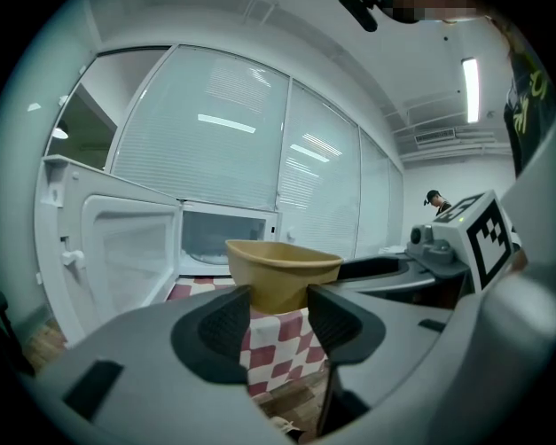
The tan bowl at (282,270) from the spot at pixel (358,230), distance?
Options: 1.539 m | 0.860 m
Answer: 1.539 m
Measured from the camera, is the spot at pixel (360,178) farther than the tan bowl at (282,270)?
Options: No | Yes
Answer: Yes
How far from the spot at pixel (401,177) is the spot at pixel (309,307)?
Options: 6.868 m | 3.377 m
Answer: 3.377 m
Is the spot at pixel (304,332) more than 0.16 m from where the picture was taken?
Options: No | Yes
Answer: Yes
Find the distance between the spot at pixel (191,217) and the camera.
Options: 0.562 m | 0.284 m | 0.144 m | 1.112 m
Answer: 0.562 m
camera to the spot at pixel (397,196) distance pls
Options: 1.287 m | 1.970 m | 0.840 m
Answer: 1.970 m
How far would I have to move to get from the spot at pixel (304,332) to the spot at pixel (360,178) in a straight line?
Options: 2.691 m | 0.908 m | 1.563 m | 0.528 m
Answer: 1.563 m
What's nearer the camera in this picture, the spot at pixel (401,177) or the spot at pixel (358,230)?
Options: the spot at pixel (401,177) | the spot at pixel (358,230)
Answer: the spot at pixel (358,230)
